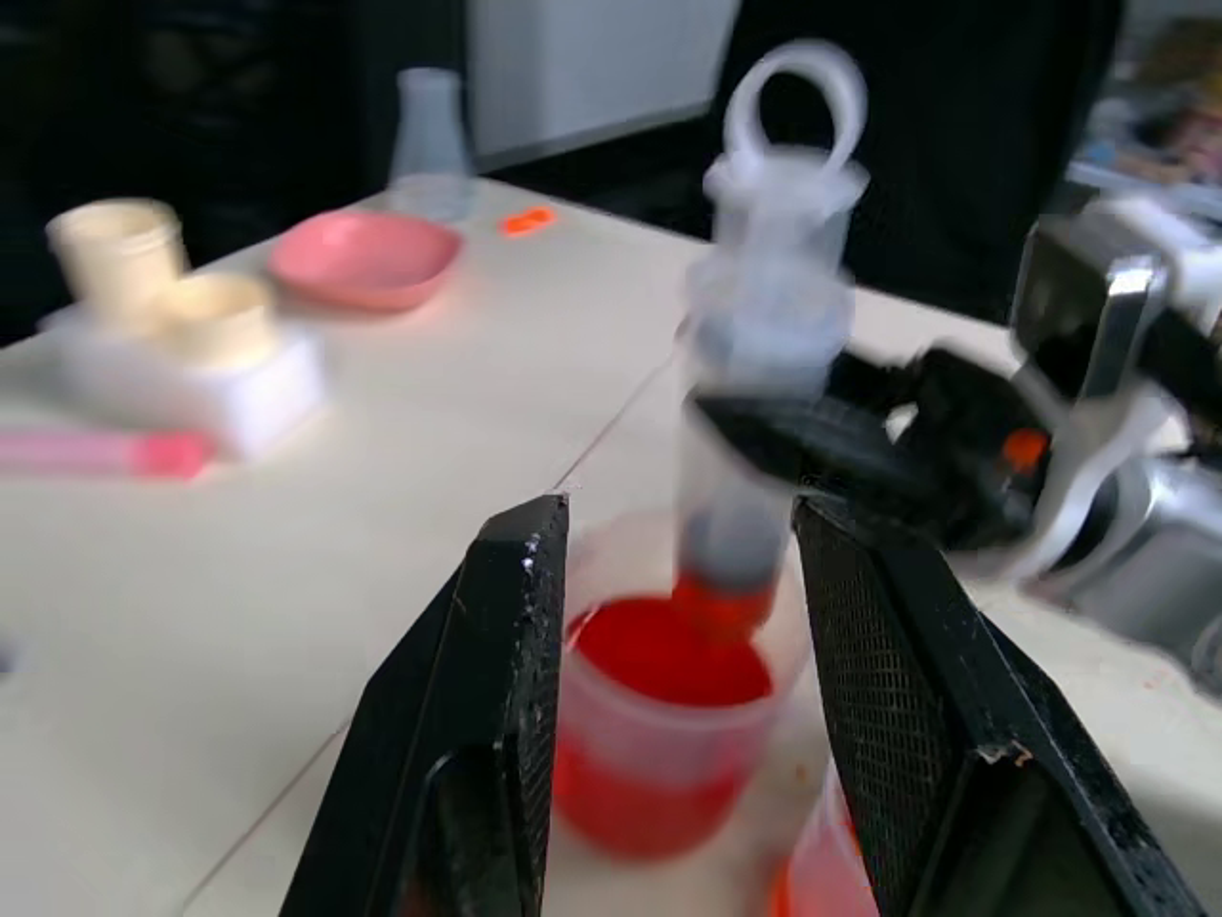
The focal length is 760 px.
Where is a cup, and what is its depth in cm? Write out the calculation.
Position in the image: (121, 253)
Endpoints: (103, 201), (147, 333)
Span in the image = √((147 − 103)² + (333 − 201)²) = 139 px
True span ≈ 8.3 cm
Distance = focal length × true span / span in the image = 760 × 8.3 / 139 = 45.4 cm
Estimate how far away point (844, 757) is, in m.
0.081
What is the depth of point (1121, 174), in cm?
130.9
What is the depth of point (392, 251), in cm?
65.5
